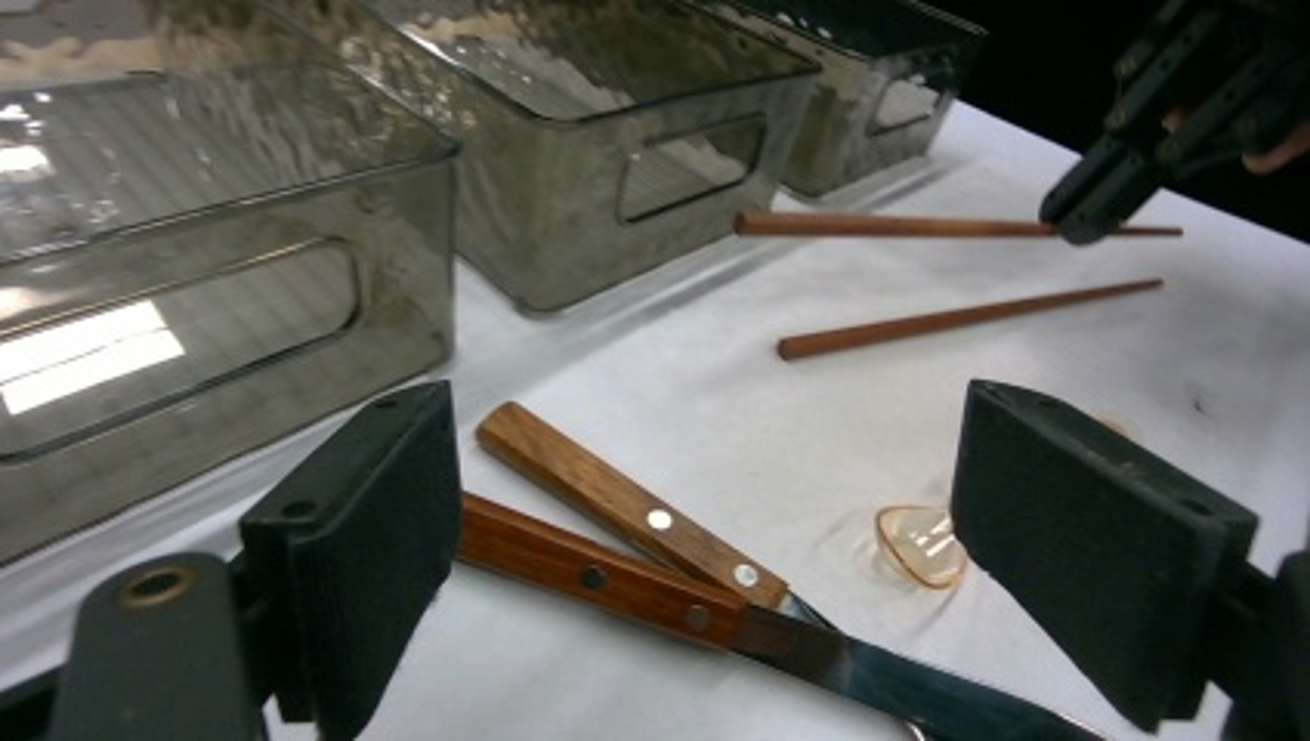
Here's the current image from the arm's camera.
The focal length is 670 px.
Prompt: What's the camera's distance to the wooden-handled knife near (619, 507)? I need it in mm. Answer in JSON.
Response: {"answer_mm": 182}

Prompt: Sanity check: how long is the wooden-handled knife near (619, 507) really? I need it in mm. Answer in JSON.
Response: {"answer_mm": 95}

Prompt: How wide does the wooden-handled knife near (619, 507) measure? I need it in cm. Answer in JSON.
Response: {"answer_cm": 1.4}

